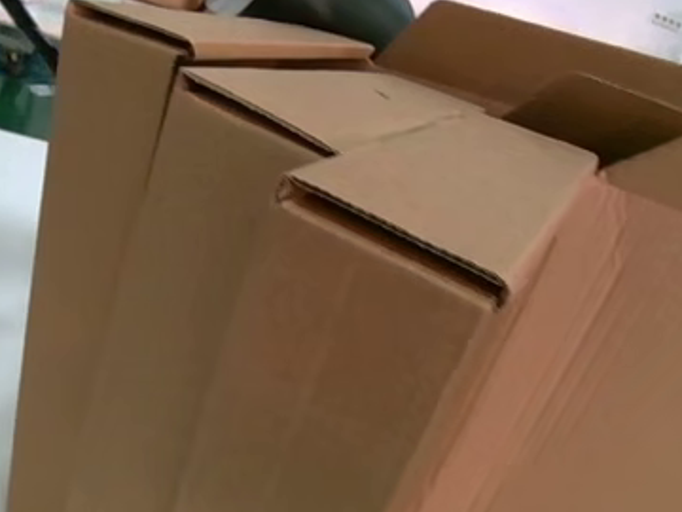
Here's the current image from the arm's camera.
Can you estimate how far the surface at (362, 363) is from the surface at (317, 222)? 3.2 centimetres.
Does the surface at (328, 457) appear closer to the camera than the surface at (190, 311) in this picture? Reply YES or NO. YES.
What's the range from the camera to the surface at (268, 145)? 19.0 centimetres.
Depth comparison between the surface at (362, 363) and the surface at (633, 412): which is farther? The surface at (633, 412).
